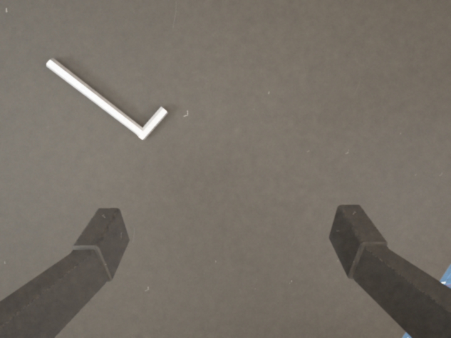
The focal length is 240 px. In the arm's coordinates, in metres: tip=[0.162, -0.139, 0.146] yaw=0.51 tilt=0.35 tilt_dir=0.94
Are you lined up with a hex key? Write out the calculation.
Hex key: at (105, 102)
Going straight down, the gripper lands at: (190, 157)
Gap right in the image ≈ -0.050 m
Gap up in the image ≈ 0.043 m
Image right, in the arm's axes = (cos(yaw), sin(yaw)) = (cos(0.51), sin(0.51)) = (0.873, 0.488)
Image up, in the arm's axes = (-sin(yaw), cos(yaw)) = (-0.488, 0.873)
Move = gap right × image right + gap up × image up = -0.050 × (0.873, 0.488) + 0.043 × (-0.488, 0.873) = (-0.065, 0.013) m
Goal = tip + move = (0.162, -0.139) + (-0.065, 0.013) = (0.097, -0.126) m
Length of the move = √((-0.065)² + 0.013²) = 0.066 m
Lined up (within 0.02 m)? 0.066 ≥ 0.02, so no
